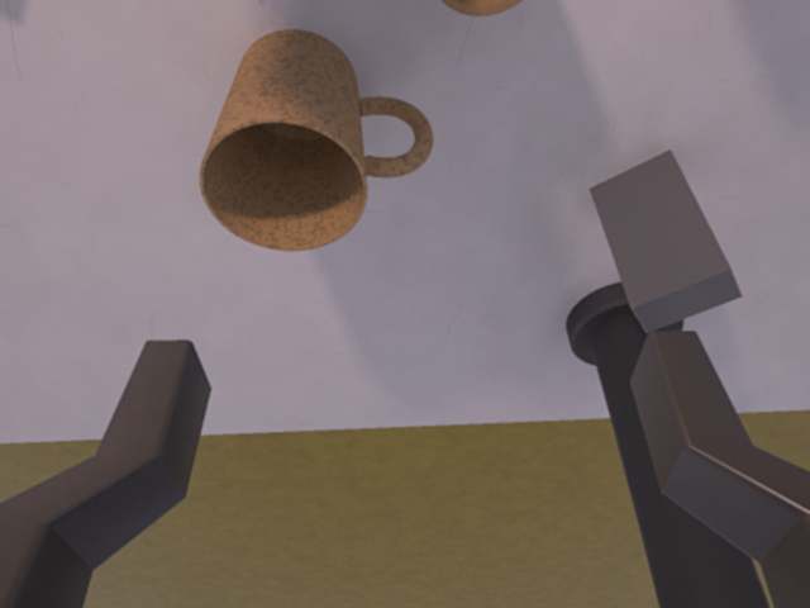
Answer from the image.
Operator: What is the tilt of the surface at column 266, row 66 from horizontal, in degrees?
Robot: 86
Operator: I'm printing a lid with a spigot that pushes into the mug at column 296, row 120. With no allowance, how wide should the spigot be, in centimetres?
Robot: 7.6
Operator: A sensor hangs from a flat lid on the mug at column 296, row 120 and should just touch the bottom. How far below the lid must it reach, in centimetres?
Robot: 9.0
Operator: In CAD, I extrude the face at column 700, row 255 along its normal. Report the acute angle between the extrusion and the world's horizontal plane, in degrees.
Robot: 0
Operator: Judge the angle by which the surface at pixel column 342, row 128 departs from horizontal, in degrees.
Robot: 86
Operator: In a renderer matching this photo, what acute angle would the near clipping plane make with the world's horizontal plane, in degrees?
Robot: 48
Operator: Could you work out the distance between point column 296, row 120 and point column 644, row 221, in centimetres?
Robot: 22.4
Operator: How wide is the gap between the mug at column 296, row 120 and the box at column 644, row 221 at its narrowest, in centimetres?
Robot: 13.4
